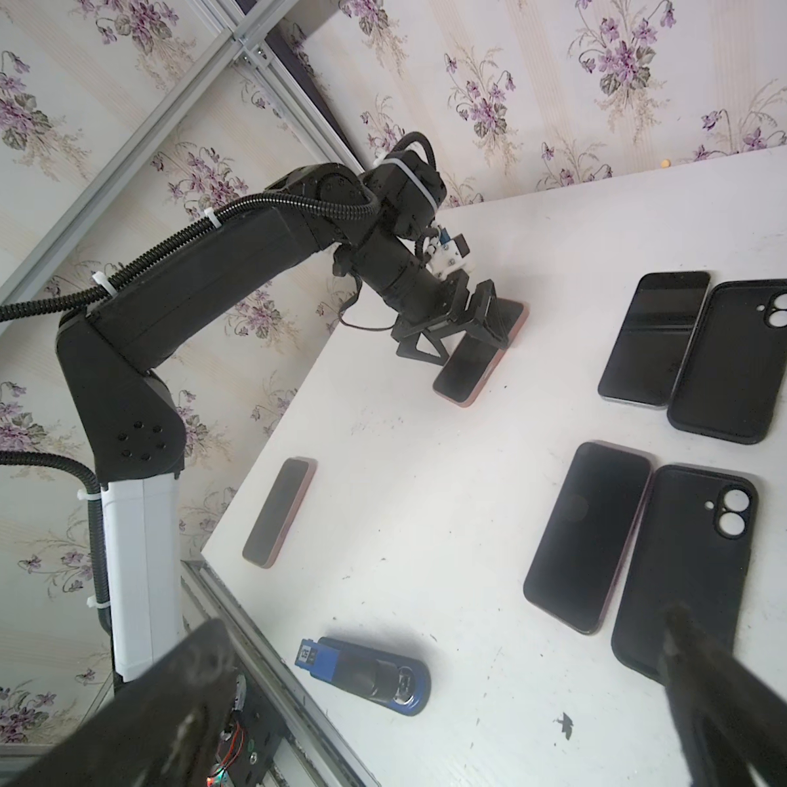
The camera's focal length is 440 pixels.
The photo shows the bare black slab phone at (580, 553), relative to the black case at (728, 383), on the left.
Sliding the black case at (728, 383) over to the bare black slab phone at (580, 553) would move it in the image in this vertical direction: down.
